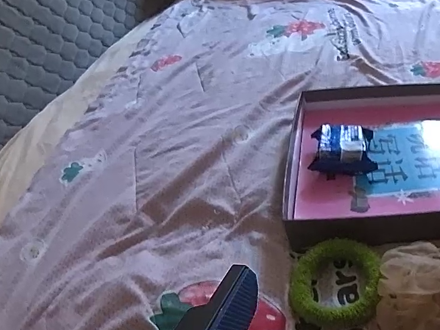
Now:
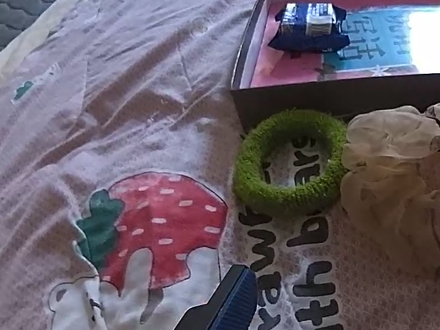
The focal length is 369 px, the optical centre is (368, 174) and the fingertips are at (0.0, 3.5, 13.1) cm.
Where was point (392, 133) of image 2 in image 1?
[415, 270]
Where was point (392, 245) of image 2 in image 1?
out of view
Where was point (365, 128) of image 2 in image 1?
[395, 266]
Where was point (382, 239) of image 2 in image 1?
out of view
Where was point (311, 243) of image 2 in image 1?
out of view
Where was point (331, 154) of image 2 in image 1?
[367, 280]
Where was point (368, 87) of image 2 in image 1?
[396, 221]
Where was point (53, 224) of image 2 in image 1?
[128, 318]
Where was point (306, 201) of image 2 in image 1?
[350, 320]
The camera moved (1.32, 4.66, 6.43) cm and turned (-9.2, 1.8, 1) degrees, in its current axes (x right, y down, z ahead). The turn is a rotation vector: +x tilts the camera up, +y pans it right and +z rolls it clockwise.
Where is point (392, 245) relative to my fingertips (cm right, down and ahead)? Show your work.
In image 1: out of view, so can't triangulate
Depth ≈ 17.8 cm
Right of the camera = (x - centre x) * depth / focal length = (392 - 368) * 17.8 / 369 = 1.2 cm
Down from the camera = (y - centre y) * depth / focal length = (245 - 174) * 17.8 / 369 = 3.4 cm
From the fingertips = (right, down, depth) - fingertips = (1.2, 3.4, 17.8) - (0.0, 3.5, 13.1) = (1.2, -0.1, 4.7) cm
Between the fingers? no
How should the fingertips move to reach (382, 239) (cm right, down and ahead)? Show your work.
In image 1: out of view, so can't triangulate
Depth ≈ 18.0 cm
Right of the camera = (x - centre x) * depth / focal length = (382 - 368) * 18.0 / 369 = 0.7 cm
Down from the camera = (y - centre y) * depth / focal length = (239 - 174) * 18.0 / 369 = 3.2 cm
From the fingertips = (right, down, depth) - fingertips = (0.7, 3.2, 18.0) - (0.0, 3.5, 13.1) = (0.7, -0.3, 4.9) cm
Between the fingers? no
